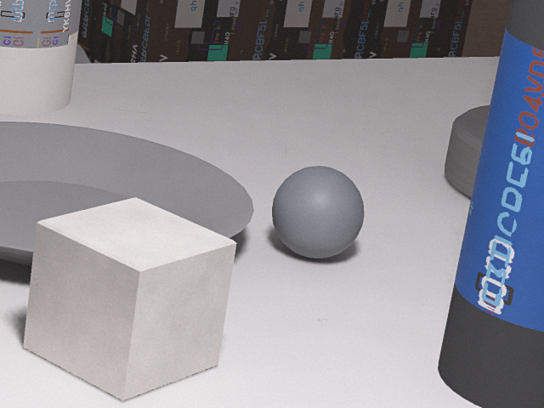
If I'm looking through this camera, how far away is the point at (149, 64), in metres? Just the number.
Answer:
1.095
What's the depth of the block located at (127, 296) in this frame, in metres? Just the number.
Answer:
0.614
Which is closer to the camera if you compare the point at (526, 390) and the point at (14, 212)?
Answer:
point at (526, 390)
the ball located at (318, 212) vs the point at (172, 343), which is further away
Answer:
ball located at (318, 212)
What's the camera depth reading for the point at (403, 144), in metres? Just the number.
Answer:
1.008
Estimate, in the real 3D scene, the distance from the block located at (127, 296) to the ball located at (318, 212). I need it in metres. Just the number.
Answer:
0.180
I need the actual distance from the point at (14, 212) to the point at (506, 265), not the on-screen one. I need it in metres. Just the number.
Answer:
0.258
I want to know how far the point at (80, 350) is from the camera. I need it in metres. Just the number.
Answer:
0.636
